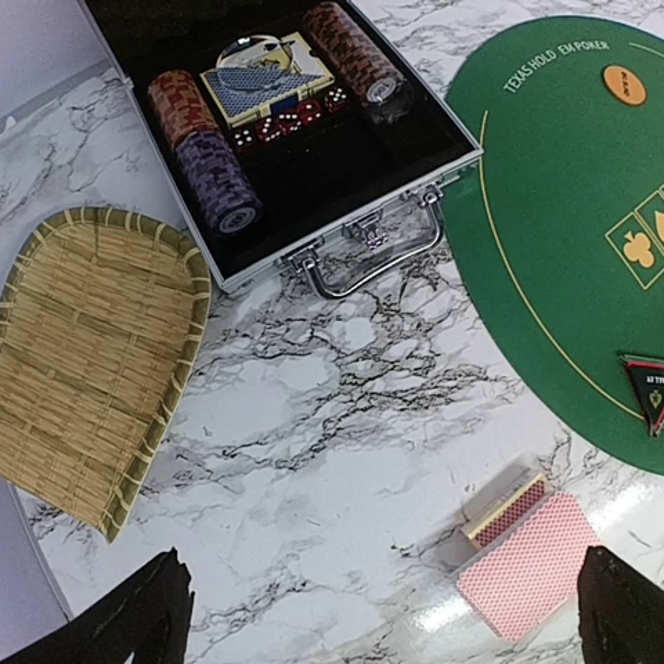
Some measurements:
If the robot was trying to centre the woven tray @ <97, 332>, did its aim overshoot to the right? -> Yes.
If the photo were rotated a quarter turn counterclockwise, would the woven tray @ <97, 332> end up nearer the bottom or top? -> Bottom.
